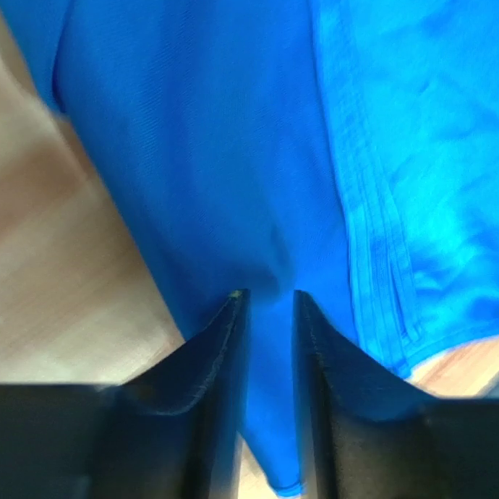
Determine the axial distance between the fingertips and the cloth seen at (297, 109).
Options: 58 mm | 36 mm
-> 36 mm
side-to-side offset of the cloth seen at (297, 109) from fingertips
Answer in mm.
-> 7 mm to the right
